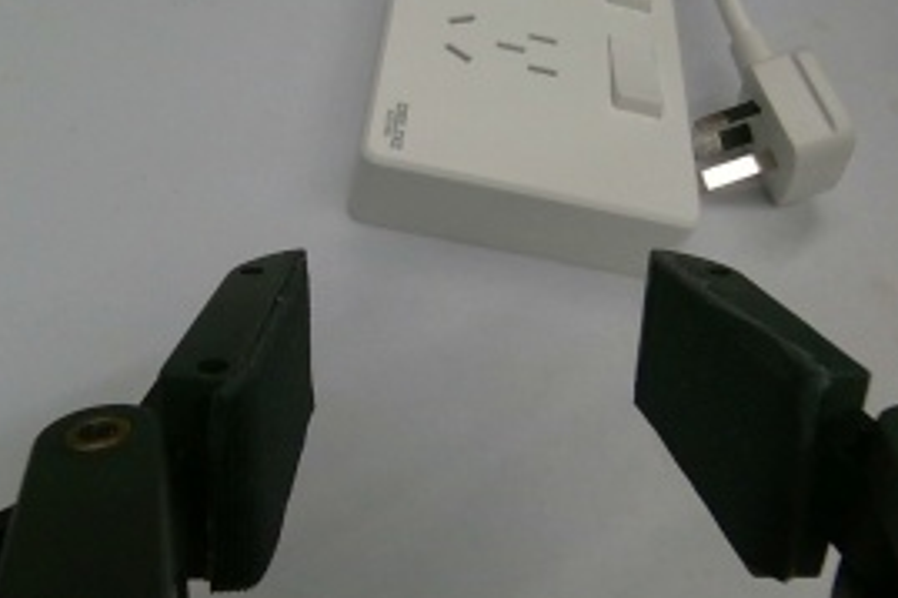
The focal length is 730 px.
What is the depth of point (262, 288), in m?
0.094
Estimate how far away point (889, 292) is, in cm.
20.8
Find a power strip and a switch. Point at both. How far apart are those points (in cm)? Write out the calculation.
Power strip: at (529, 141), depth: about 18.0 cm
Switch: at (635, 88), depth: about 19.2 cm
Gap in the image plane: about 3.5 cm
Depth gap = 19.2 - 18.0 = 1.2 cm
Total distance = sqrt(gap in the image plane^2 + depth gap^2) = sqrt(3.5^2 + 1.2^2) = 3.7 cm
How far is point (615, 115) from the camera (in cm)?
19.0
